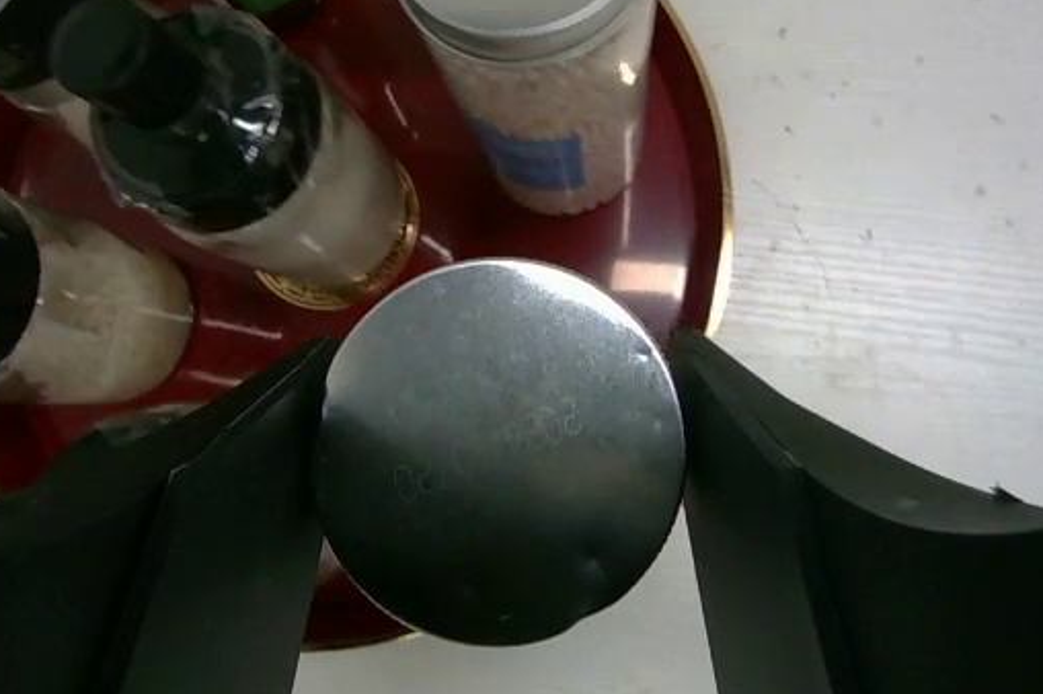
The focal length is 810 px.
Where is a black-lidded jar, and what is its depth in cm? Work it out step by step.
Position in the image: (222, 136)
Edge pixels: (163, 219), (306, 65)
Size in pixels = √((306 − 163)² + (219 − 65)²) = 210 px
Physical size ≈ 5.5 cm
Depth = focal length × physical size / size in pixels = 810 × 5.5 / 210 = 21.2 cm
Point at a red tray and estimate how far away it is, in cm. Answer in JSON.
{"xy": [655, 245], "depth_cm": 30.0}
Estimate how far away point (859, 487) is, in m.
0.076
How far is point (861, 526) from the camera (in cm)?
6.3
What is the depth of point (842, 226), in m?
0.298
